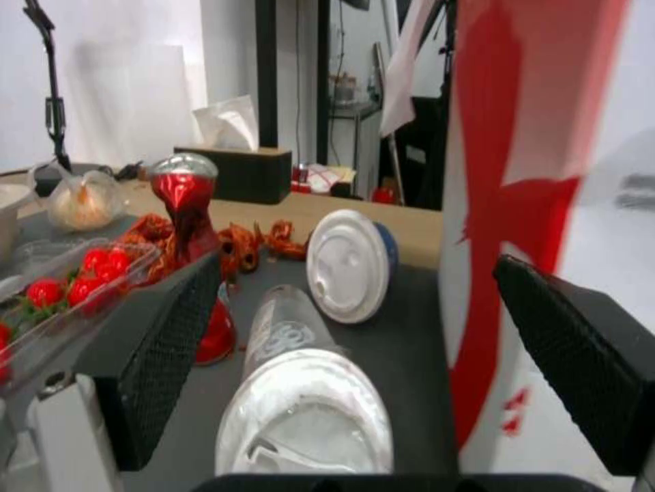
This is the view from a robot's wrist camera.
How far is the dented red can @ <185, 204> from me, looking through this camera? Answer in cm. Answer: Depth: 24.9 cm.
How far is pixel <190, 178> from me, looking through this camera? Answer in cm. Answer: Depth: 25.0 cm.
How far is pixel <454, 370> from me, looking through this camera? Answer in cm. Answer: Depth: 23.4 cm.
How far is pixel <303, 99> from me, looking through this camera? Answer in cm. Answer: Depth: 116.3 cm.
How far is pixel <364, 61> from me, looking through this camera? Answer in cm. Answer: Depth: 246.9 cm.
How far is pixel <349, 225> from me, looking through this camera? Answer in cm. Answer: Depth: 33.6 cm.
